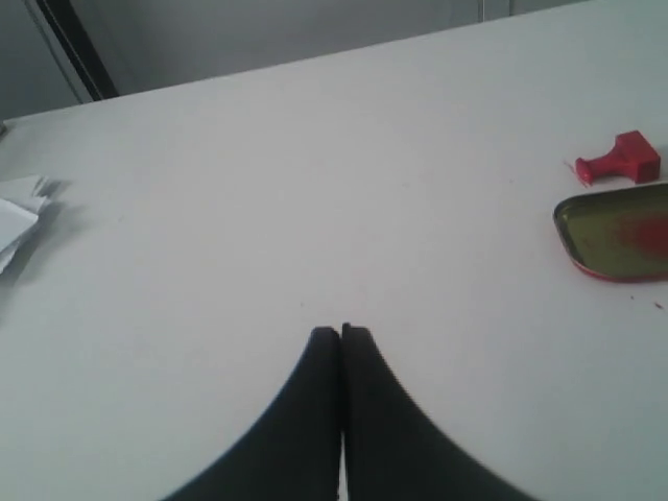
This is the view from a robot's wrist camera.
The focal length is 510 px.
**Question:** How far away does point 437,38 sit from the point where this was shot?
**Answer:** 0.702 m

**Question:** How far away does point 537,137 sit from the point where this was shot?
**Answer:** 0.478 m

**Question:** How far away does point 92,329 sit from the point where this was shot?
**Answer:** 0.397 m

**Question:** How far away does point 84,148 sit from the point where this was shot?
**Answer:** 0.653 m

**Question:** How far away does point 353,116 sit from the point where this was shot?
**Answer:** 0.581 m

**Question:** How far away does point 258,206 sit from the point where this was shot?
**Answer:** 0.481 m

